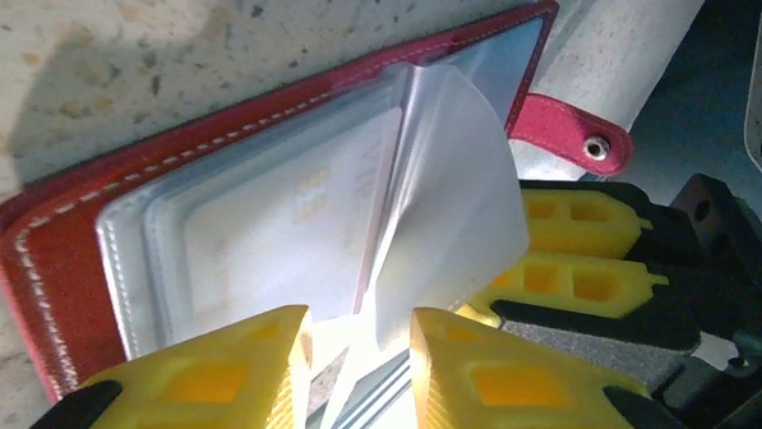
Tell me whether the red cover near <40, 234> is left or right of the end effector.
left
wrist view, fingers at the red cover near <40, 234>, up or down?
up
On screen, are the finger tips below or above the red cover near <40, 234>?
below
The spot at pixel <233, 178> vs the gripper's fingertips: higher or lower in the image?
higher
